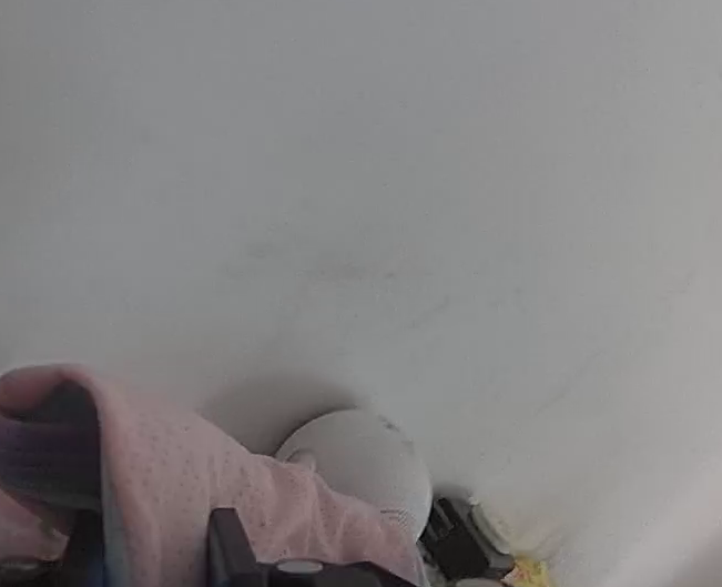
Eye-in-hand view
range to pixel <628, 584> = 880 mm
closest to lens, pixel <480, 492> or pixel <63, 325> = pixel <63, 325>
larger camera distance pixel <507, 427> or pixel <237, 580> = pixel <507, 427>
pixel <376, 175> depth from viewpoint = 357 mm
